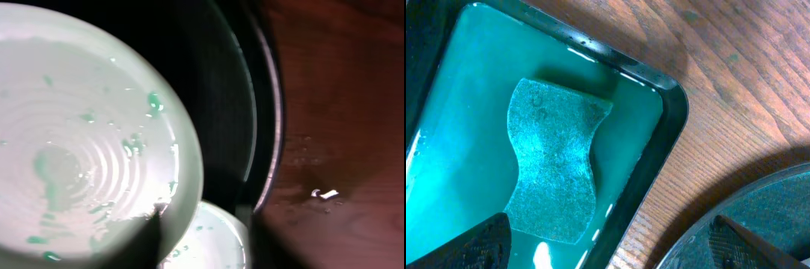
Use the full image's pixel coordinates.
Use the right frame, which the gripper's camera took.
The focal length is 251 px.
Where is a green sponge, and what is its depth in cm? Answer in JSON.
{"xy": [551, 157], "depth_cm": 18.2}
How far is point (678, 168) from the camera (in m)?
0.217
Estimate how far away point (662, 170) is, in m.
0.216
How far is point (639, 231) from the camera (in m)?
0.225
